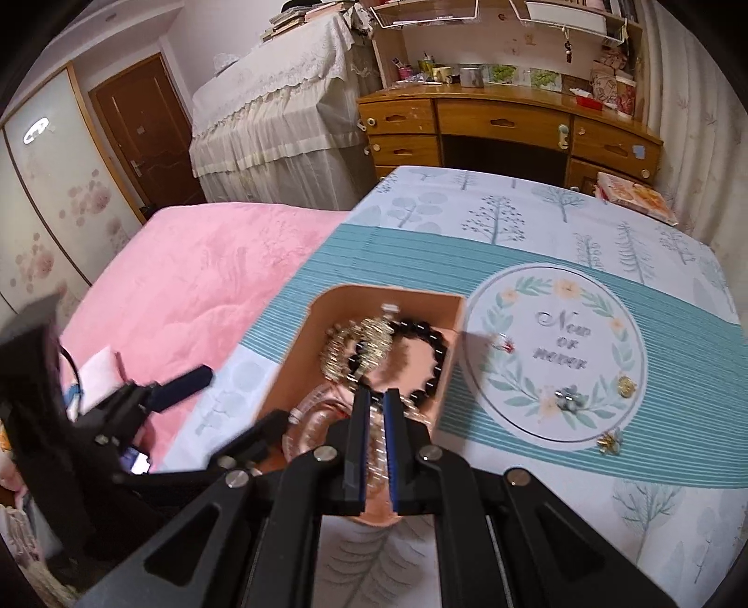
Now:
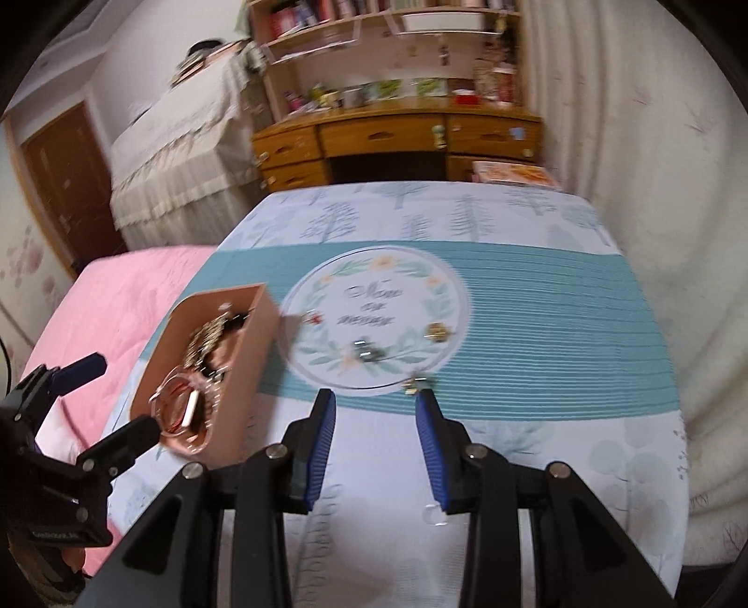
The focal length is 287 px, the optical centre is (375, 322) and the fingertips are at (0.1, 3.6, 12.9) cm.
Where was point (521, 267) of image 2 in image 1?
[683, 326]
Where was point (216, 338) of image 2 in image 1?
[384, 350]
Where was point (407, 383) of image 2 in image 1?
[602, 440]
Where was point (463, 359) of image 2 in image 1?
[648, 420]
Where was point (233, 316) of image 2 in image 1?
[399, 322]
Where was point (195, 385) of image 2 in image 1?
[348, 406]
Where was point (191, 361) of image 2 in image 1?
[340, 372]
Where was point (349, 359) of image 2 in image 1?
[549, 404]
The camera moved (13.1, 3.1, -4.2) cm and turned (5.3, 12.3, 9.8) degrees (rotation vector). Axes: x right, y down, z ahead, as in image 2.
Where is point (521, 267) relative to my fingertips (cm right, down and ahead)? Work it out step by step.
Match in image 1: (683, 326)
Lens distortion: too large to triangulate
Depth ≈ 30.1 cm
Right of the camera ≈ 17.2 cm
Down from the camera ≈ -6.4 cm
Offset = (right, down, depth) − fingertips = (17.2, -6.4, 30.1) − (0.1, 3.6, 12.9) = (17.1, -10.0, 17.2) cm
Would closing now pinch that exact spot? no
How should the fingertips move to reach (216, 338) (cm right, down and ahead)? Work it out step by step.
Match in image 1: (384, 350)
Lens distortion: too large to triangulate
Depth ≈ 26.9 cm
Right of the camera ≈ -16.8 cm
Down from the camera ≈ 1.7 cm
Offset = (right, down, depth) − fingertips = (-16.8, 1.7, 26.9) − (0.1, 3.6, 12.9) = (-16.9, -1.9, 14.0) cm
Would closing now pinch that exact spot? no
